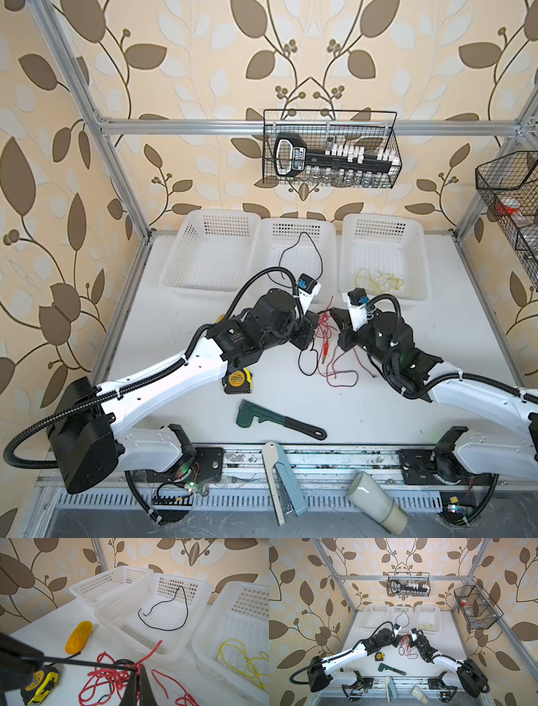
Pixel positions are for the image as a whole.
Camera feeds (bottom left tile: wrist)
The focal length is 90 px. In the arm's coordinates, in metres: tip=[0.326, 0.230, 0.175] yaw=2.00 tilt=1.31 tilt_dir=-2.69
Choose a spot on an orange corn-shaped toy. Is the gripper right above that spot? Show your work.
Orange corn-shaped toy: at (79, 636)
Going straight down, the gripper lands at: (142, 705)
Offset right in the picture: about -0.199 m
Offset up in the picture: about 0.160 m
Picture right, in the arm's axes = (cos(yaw), sin(yaw)) = (cos(2.00), sin(2.00)) = (-0.416, 0.909)
Picture up, in the arm's axes = (-sin(yaw), cos(yaw)) = (-0.909, -0.416)
Move = offset right * picture right + offset up * picture up = -0.199 * (-0.416, 0.909) + 0.160 * (-0.909, -0.416) = (-0.063, -0.247) m
Goal = tip + move = (0.326, 0.230) + (-0.063, -0.247) = (0.263, -0.017) m
Distance to move = sqrt((-0.063)^2 + (-0.247)^2) = 0.255 m
Lined up (within 0.02 m)? 0.255 >= 0.02, so no
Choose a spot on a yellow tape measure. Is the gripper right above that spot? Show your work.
Yellow tape measure: at (39, 682)
Going straight down, the gripper lands at: (142, 705)
Offset right in the picture: about -0.245 m
Offset up in the picture: about 0.041 m
Picture right, in the arm's axes = (cos(yaw), sin(yaw)) = (cos(2.00), sin(2.00)) = (-0.416, 0.909)
Picture up, in the arm's axes = (-sin(yaw), cos(yaw)) = (-0.909, -0.416)
Move = offset right * picture right + offset up * picture up = -0.245 * (-0.416, 0.909) + 0.041 * (-0.909, -0.416) = (0.065, -0.240) m
Goal = tip + move = (0.326, 0.230) + (0.065, -0.240) = (0.391, -0.010) m
Distance to move = sqrt(0.065^2 + (-0.240)^2) = 0.249 m
Lined up (within 0.02 m)? 0.249 >= 0.02, so no
